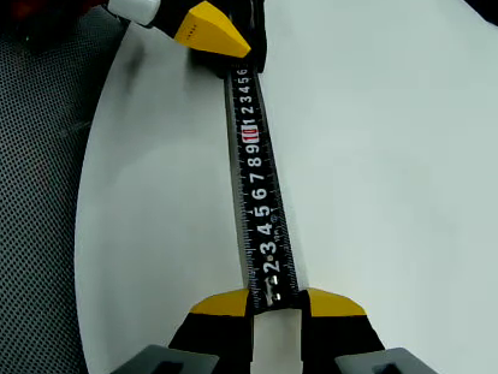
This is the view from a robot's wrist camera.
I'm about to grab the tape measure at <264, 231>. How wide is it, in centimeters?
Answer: About 2.3 centimeters across.
